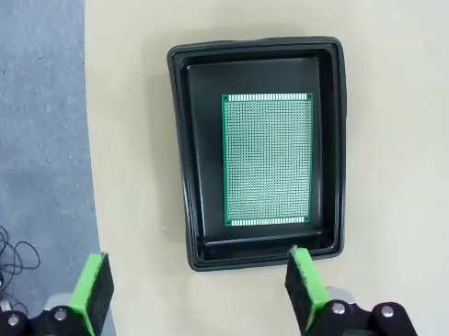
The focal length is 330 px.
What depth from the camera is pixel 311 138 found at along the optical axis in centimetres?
28.5

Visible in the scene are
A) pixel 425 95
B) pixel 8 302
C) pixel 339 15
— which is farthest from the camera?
pixel 8 302

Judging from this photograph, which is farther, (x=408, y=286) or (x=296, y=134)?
(x=408, y=286)

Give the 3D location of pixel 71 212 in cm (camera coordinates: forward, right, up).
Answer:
(120.3, -60.0, -18.0)

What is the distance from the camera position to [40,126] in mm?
1112

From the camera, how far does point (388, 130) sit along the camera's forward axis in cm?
28.9

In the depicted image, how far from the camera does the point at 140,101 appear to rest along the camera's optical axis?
273 millimetres

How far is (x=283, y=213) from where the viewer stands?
0.302 m

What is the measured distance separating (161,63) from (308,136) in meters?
0.141

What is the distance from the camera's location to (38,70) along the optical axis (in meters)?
1.058

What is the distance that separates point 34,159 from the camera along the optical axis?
3.748ft

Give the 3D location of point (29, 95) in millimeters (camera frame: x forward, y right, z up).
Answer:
(1080, -732, 271)

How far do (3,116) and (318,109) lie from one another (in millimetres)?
1265

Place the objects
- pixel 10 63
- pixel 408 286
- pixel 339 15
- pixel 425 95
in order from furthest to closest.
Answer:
pixel 10 63, pixel 408 286, pixel 425 95, pixel 339 15

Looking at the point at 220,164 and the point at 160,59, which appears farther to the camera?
the point at 220,164

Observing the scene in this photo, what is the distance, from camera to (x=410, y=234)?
31.8cm

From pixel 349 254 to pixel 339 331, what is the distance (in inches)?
10.02

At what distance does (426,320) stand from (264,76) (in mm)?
379

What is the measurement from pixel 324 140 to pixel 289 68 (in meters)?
0.068

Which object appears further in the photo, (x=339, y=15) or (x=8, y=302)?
(x=8, y=302)

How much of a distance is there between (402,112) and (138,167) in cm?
25.3

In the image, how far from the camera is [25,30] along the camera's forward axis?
101.6cm

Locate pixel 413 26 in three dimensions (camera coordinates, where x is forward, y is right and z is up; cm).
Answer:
(26.5, 18.6, 13.4)
